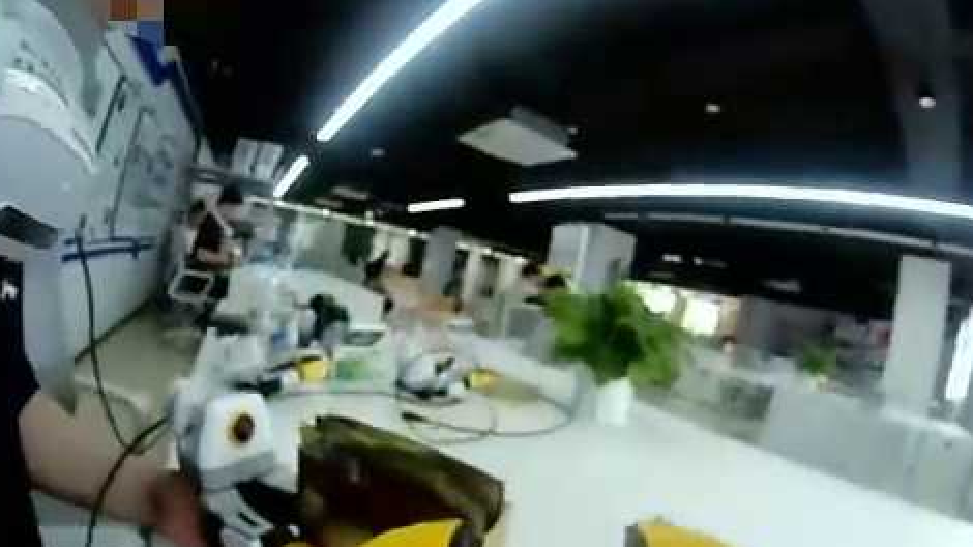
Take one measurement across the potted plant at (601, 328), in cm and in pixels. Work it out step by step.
True span ≈ 25.5 cm
Edge pixels: (574, 293), (646, 384)
Apparent span = sqrt((646 - 574)^2 + (384 - 293)^2) = 116 px
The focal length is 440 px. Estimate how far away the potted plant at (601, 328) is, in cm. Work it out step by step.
Distance from the camera = focal length * true span / apparent span = 440 * 25.5 / 116 = 96.7 cm
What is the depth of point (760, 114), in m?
2.69
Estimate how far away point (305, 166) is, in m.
5.46
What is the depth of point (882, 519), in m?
0.59
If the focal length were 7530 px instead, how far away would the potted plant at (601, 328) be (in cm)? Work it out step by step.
Distance from the camera = focal length * true span / apparent span = 7530 * 25.5 / 116 = 1655.3 cm
